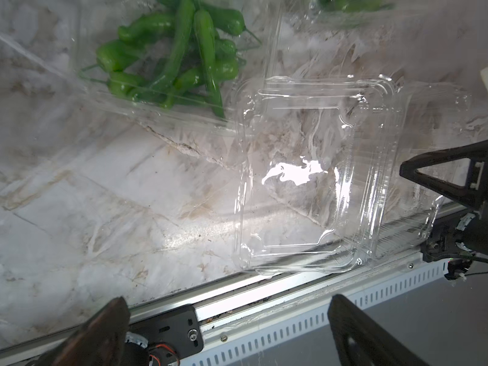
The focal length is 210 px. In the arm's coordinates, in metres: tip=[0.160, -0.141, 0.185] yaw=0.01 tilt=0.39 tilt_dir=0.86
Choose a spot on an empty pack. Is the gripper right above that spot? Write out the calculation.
Empty pack: pixel (314, 177)
Spot straight below the gripper: (193, 205)
Gap right in the image ≈ 0.175 m
Gap up in the image ≈ 0.027 m
Image right, in the arm's axes = (cos(yaw), sin(yaw)) = (cos(0.01), sin(0.01)) = (1.000, 0.010)
Image up, in the arm's axes = (-sin(yaw), cos(yaw)) = (-0.010, 1.000)
Move = gap right · image right + gap up · image up = 0.175 · (1.000, 0.010) + 0.027 · (-0.010, 1.000) = (0.175, 0.029) m
Target = tip + move = (0.160, -0.141) + (0.175, 0.029) = (0.335, -0.112) m
Length of the move = √(0.175² + 0.029²) = 0.177 m
Lined up (within 0.02 m)? 0.177 ≥ 0.02, so no
